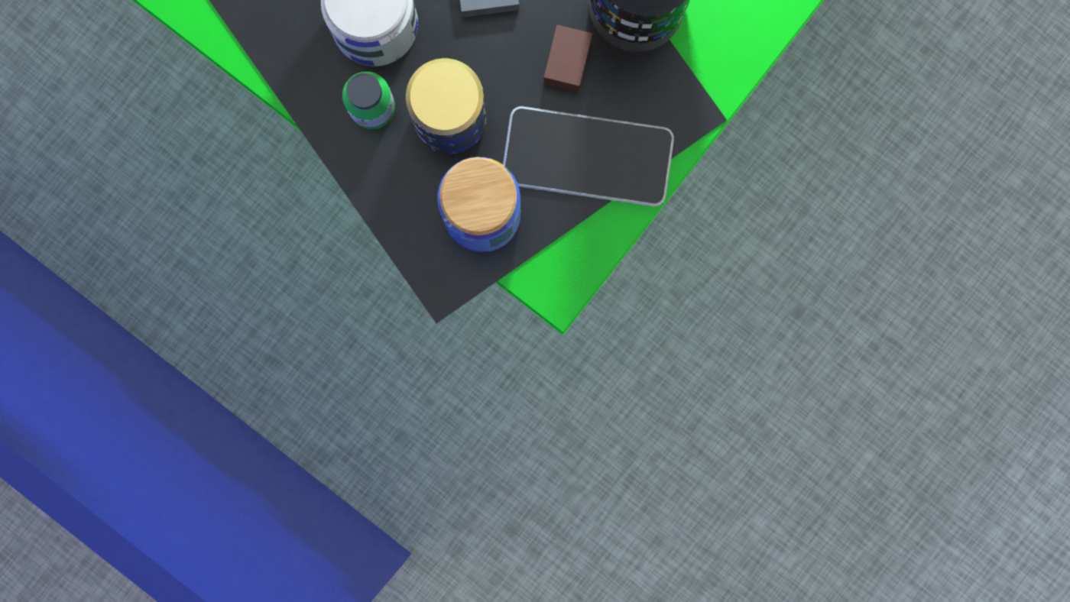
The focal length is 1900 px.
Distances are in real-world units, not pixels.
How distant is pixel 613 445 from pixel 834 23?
0.629 m

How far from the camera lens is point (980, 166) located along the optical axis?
249.7 centimetres

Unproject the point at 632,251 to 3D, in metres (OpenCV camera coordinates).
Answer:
(0.128, -0.065, 2.489)

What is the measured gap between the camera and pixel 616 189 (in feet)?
5.640

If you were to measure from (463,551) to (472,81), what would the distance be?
3.268 feet

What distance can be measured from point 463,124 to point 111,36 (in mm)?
1044

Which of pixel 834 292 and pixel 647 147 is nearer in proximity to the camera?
pixel 647 147

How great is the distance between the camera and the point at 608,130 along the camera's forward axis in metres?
1.722

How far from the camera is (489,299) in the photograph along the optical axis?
2.484 m

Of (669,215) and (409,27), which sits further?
(669,215)

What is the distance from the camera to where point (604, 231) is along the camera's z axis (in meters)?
1.728

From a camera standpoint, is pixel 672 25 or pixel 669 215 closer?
pixel 672 25

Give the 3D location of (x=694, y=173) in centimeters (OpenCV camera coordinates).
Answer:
(21.0, -16.8, 249.5)

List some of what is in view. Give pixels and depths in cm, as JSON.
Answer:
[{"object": "block", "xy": [567, 58], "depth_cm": 170.1}, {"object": "bottle", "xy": [368, 100], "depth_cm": 164.4}]

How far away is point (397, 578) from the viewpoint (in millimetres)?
2461

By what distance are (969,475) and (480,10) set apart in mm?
1091

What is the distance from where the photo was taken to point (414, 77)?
1.611 m

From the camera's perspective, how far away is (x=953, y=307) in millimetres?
2486
